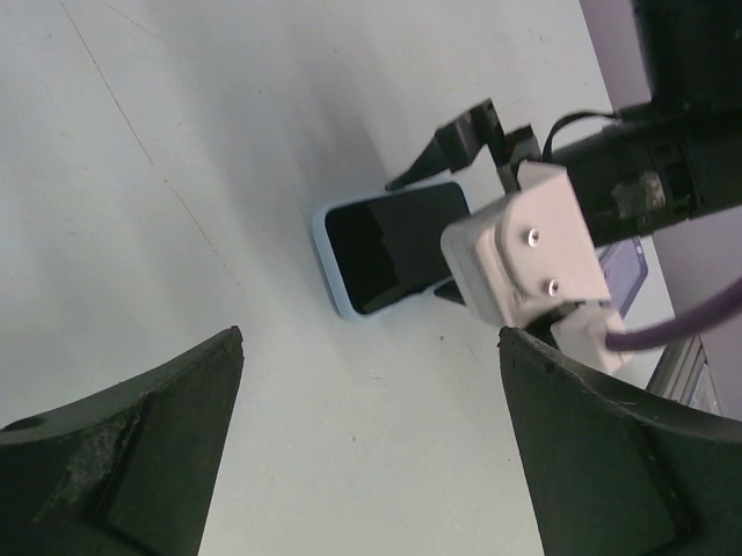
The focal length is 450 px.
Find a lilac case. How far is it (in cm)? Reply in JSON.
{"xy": [624, 266], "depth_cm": 58.7}
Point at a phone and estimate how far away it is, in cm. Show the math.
Location: (377, 243)
Endpoints: (383, 195), (411, 294)
Size in the image = sqrt((411 - 383)**2 + (294 - 195)**2) = 103 px
True size ~ 7.1 cm
Depth = focal length * true size / size in the image = 450 * 7.1 / 103 = 31.0 cm
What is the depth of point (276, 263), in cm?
25.6
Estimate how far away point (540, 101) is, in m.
0.51
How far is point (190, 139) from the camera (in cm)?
23.3
